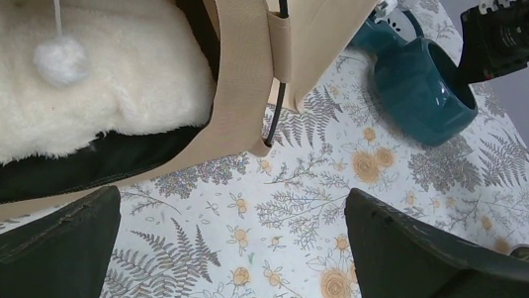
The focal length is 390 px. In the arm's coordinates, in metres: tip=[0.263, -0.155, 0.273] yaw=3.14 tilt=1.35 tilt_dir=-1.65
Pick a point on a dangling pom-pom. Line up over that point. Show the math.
Dangling pom-pom: pixel (60, 58)
Going straight down, the gripper lands at: (138, 283)
Error right in the picture ≈ -0.092 m
Error up in the picture ≈ 0.137 m
Picture right, in the arm's axes = (cos(yaw), sin(yaw)) = (cos(3.14), sin(3.14)) = (-1.000, 0.002)
Picture up, in the arm's axes = (-sin(yaw), cos(yaw)) = (-0.002, -1.000)
Move = error right · picture right + error up · picture up = -0.092 · (-1.000, 0.002) + 0.137 · (-0.002, -1.000) = (0.092, -0.137) m
Goal = tip + move = (0.263, -0.155) + (0.092, -0.137) = (0.355, -0.292) m
Distance to move = √(0.092² + (-0.137)²) = 0.165 m
Lined up before moving (within 0.02 m)? 0.165 ≥ 0.02, so no
